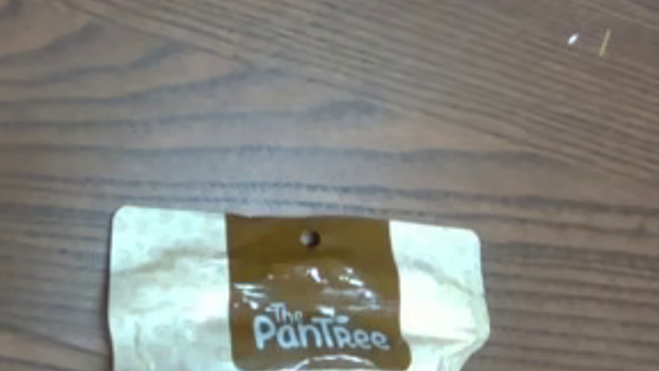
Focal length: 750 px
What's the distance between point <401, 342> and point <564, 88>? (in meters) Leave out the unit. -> 0.141
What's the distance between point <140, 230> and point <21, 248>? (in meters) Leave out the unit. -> 0.045
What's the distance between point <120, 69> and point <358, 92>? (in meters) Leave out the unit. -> 0.099
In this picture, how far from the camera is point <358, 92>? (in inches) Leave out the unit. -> 12.6
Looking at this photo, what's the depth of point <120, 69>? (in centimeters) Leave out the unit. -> 28.7
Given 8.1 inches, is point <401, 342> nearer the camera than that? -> No
